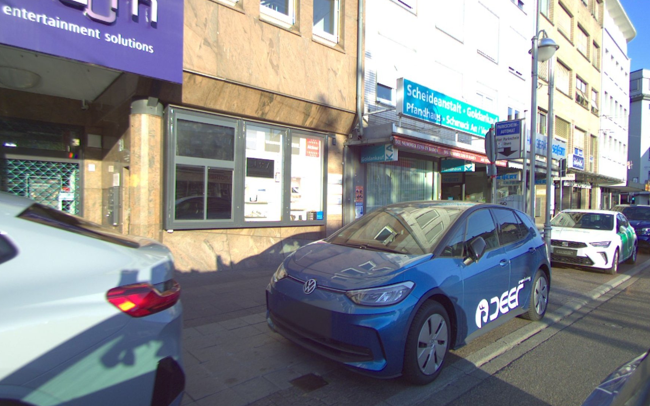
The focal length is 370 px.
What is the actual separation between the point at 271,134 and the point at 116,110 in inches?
126

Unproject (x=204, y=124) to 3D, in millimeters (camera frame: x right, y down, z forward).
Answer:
(-2334, -1463, 7067)

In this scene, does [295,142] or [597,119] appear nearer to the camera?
[295,142]

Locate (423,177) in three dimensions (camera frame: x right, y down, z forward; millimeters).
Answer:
(3309, -816, 12504)

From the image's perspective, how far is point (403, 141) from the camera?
29.8 ft

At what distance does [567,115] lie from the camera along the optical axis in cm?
2191

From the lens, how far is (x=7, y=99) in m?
7.93

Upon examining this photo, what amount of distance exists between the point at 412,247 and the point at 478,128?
302 inches

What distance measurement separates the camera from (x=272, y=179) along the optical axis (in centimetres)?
842

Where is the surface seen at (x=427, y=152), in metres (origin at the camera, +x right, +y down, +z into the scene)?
(3.32, -1.59, 12.12)

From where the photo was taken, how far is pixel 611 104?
28916 millimetres

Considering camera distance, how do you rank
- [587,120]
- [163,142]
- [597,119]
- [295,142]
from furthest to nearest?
[597,119] > [587,120] > [295,142] > [163,142]

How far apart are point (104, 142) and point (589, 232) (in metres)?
12.0

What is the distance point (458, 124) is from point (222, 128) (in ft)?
22.1

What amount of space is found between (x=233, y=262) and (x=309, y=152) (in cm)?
317

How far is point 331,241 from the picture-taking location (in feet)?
13.4

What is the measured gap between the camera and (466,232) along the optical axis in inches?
153

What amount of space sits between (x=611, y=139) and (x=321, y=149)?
29.9m

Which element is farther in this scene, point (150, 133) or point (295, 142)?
point (295, 142)

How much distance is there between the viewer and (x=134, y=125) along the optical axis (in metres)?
6.29

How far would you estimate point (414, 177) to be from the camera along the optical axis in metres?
12.2

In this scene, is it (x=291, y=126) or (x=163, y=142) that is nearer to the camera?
(x=163, y=142)

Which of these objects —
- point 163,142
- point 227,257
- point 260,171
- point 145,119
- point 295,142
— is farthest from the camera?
point 295,142
